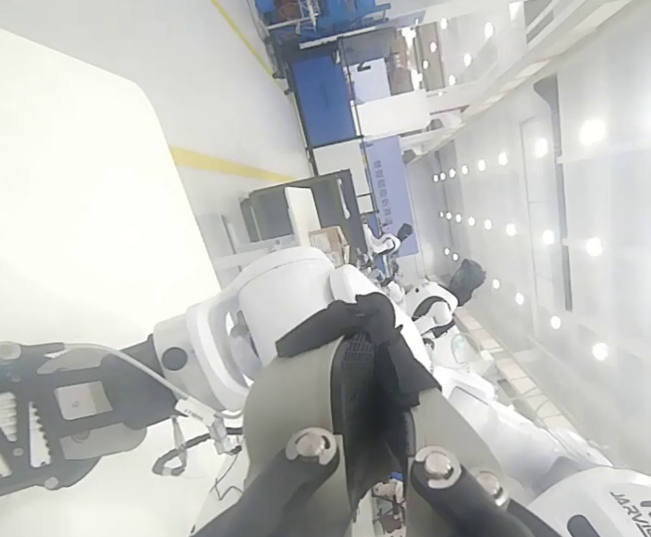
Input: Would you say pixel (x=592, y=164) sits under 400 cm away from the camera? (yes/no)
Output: No
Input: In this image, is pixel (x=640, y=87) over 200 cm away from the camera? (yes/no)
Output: Yes
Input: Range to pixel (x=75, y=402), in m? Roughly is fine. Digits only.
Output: 0.30
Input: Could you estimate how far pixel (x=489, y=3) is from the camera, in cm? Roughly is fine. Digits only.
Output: 540
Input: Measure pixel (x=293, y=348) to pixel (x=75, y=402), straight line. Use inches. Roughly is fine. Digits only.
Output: 9
